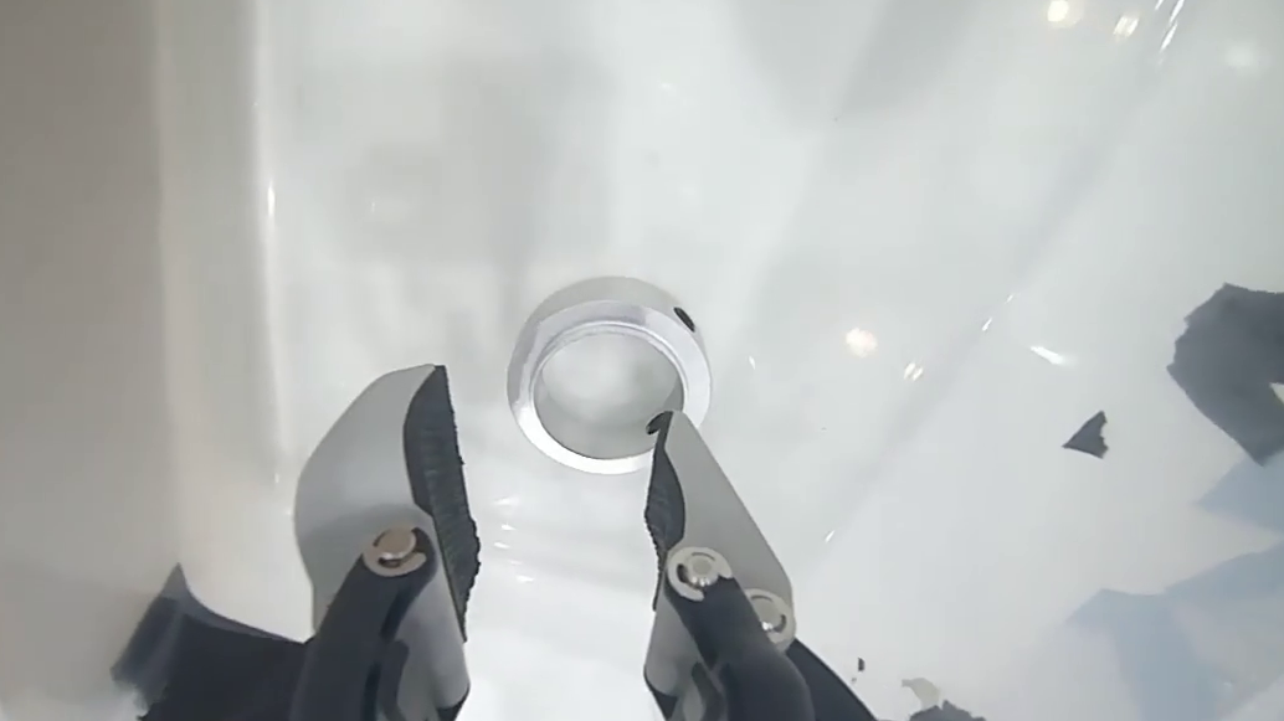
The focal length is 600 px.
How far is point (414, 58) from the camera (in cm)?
11.9
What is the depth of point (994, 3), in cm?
10.6
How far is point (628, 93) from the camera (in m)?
0.12
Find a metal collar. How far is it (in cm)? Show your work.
Position in the image: (610, 377)
Edges: (526, 436), (685, 312)
Apparent span = √((685 − 526)² + (436 − 312)²) = 202 px
Physical span ≈ 5.1 cm
Distance = focal length × physical span / apparent span = 600 × 5.1 / 202 = 15.1 cm
